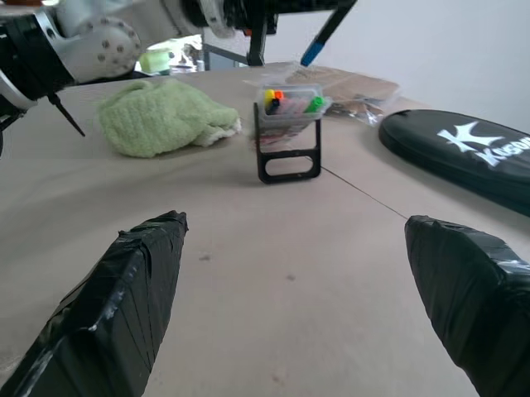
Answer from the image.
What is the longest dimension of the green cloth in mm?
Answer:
150 mm
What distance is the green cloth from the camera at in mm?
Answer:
385 mm
